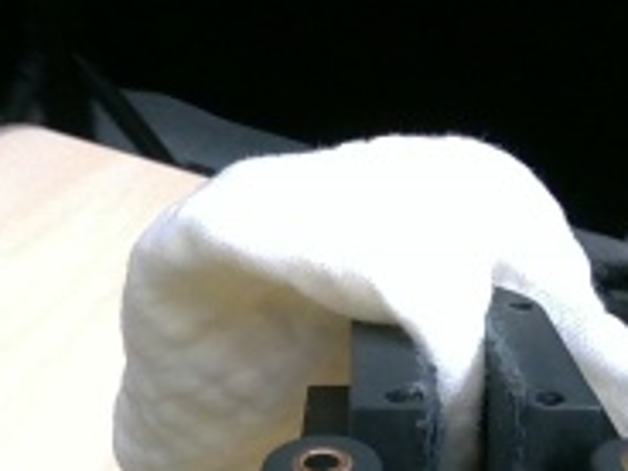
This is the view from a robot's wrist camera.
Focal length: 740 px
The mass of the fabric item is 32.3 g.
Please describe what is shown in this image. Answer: A white, textured cloth is pinched between the dark jaws of a gripper, with a light wooden surface and a dark background behind it.
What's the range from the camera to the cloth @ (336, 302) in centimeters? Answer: 9.9 cm.
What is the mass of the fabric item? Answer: 32.3 g
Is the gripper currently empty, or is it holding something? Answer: The gripper is holding something between its jaws.
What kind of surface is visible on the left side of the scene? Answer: A light wooden surface
